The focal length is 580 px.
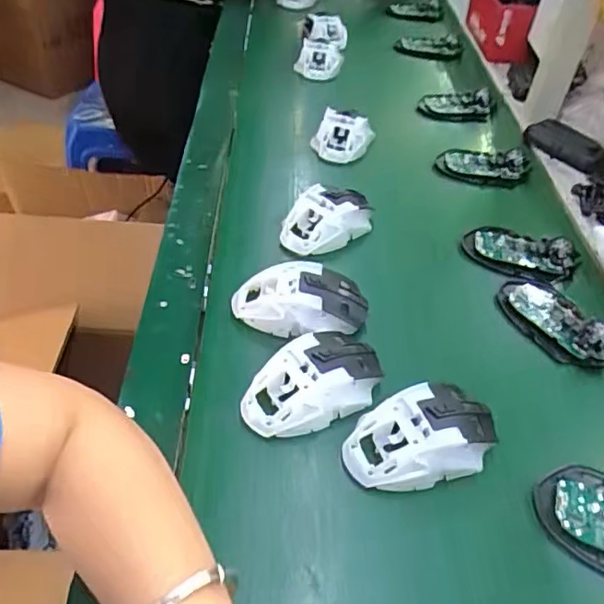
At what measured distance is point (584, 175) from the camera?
0.706m

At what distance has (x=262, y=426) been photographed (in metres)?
0.422

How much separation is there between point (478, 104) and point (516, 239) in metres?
0.317

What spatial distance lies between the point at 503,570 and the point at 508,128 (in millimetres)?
721

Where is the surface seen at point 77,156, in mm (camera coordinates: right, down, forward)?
(-492, -320, 1270)

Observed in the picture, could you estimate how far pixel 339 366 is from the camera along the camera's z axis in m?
0.439

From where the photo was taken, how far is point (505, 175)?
0.709 meters

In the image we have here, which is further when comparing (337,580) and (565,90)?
(565,90)

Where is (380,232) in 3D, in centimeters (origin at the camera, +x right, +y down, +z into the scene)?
(10.3, -9.1, 75.4)

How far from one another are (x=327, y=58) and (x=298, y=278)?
454 millimetres

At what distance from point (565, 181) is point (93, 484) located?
646mm

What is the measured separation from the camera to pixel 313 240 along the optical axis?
0.564m

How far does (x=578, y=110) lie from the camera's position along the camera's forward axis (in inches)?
30.67

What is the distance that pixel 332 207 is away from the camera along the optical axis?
0.570m

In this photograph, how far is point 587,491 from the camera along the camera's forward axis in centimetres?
40.6

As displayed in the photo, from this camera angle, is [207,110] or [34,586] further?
[207,110]

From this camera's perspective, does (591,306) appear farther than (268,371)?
Yes

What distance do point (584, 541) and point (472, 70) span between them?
87.7 centimetres

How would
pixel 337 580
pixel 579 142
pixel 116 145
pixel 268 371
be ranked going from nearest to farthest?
pixel 337 580 → pixel 268 371 → pixel 579 142 → pixel 116 145

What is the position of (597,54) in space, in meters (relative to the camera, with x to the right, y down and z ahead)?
(0.393, -0.329, 0.770)

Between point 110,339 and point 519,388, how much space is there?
618 millimetres

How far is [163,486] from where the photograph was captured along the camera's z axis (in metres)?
0.312

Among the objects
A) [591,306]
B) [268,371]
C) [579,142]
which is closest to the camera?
[268,371]
